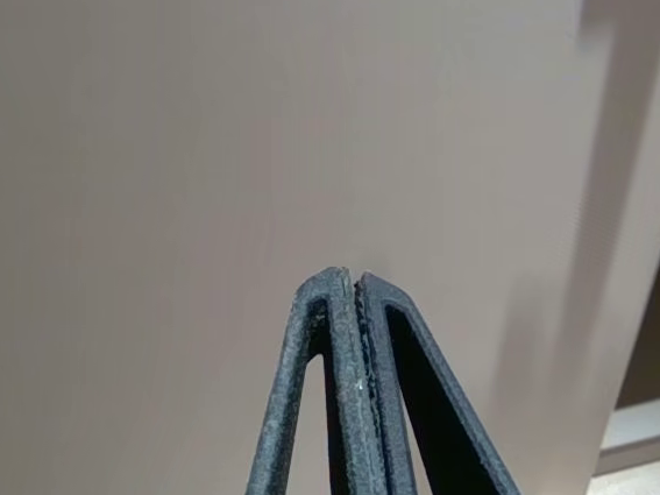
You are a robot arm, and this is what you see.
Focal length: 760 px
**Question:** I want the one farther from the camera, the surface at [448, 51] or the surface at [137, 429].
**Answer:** surface at [137, 429]

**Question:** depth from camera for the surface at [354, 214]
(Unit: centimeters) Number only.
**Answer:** 46.4

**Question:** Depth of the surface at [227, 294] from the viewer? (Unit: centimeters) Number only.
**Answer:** 47.1

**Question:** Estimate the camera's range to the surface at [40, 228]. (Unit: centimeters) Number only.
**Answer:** 40.4

